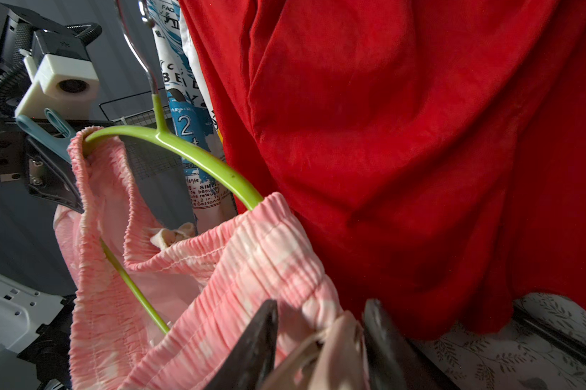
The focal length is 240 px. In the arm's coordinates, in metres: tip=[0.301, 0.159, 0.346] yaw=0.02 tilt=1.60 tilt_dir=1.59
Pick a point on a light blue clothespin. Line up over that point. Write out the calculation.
Light blue clothespin: pixel (55, 143)
Where the gripper would land: (325, 312)
Gap right in the image ≈ -0.243 m
Gap up in the image ≈ 0.145 m
Image right, in the arm's axes = (cos(yaw), sin(yaw)) = (cos(0.02), sin(0.02)) = (1.000, 0.020)
Image up, in the arm's axes = (-sin(yaw), cos(yaw)) = (-0.020, 1.000)
Move = gap right × image right + gap up × image up = -0.243 × (1.000, 0.020) + 0.145 × (-0.020, 1.000) = (-0.246, 0.140) m
Target = tip + move = (0.301, 0.159) + (-0.246, 0.140) = (0.055, 0.299) m
Distance to move = √((-0.246)² + 0.140²) = 0.283 m
Already lined up (within 0.02 m)? 0.283 ≥ 0.02, so no
